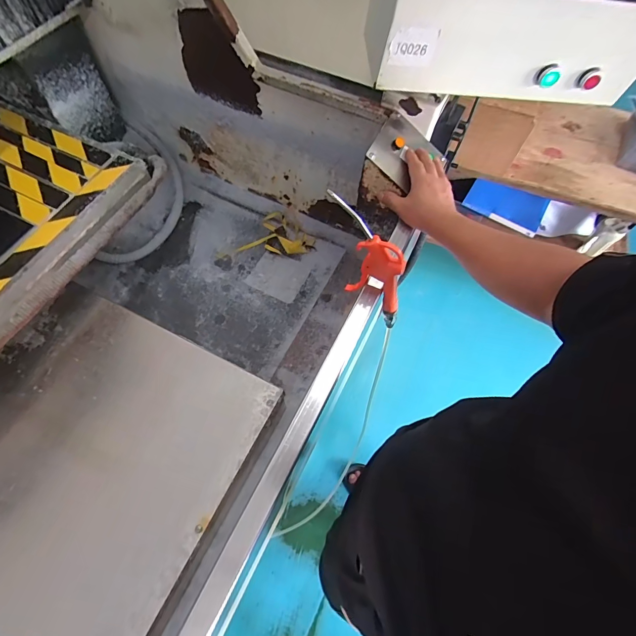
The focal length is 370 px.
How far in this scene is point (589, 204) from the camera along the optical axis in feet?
3.731

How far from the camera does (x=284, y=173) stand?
0.893 metres

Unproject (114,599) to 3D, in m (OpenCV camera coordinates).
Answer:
(-0.292, 0.404, 0.529)

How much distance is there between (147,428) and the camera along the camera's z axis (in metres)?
0.629

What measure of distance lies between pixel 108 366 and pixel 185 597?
413mm

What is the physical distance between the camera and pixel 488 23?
491 millimetres

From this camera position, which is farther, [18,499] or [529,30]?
[18,499]

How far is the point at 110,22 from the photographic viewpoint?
0.770 m

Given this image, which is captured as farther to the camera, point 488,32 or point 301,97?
point 301,97

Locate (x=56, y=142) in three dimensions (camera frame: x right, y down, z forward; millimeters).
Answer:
(-542, -364, 766)

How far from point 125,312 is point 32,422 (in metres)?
0.234

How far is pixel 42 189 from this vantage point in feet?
2.351

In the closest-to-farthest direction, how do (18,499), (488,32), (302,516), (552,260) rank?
(552,260), (488,32), (18,499), (302,516)

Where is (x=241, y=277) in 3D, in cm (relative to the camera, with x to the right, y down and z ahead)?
(-19.3, -10.2, 93.6)

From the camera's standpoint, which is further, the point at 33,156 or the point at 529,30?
the point at 33,156

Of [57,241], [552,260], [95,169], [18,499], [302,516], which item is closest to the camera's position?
[552,260]

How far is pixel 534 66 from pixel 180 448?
2.658ft

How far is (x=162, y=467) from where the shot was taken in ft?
1.991

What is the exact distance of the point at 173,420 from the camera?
0.635m

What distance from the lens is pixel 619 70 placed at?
552mm

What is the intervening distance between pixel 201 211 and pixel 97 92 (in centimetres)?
34.2

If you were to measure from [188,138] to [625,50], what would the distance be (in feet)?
2.921

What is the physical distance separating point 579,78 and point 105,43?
940 millimetres
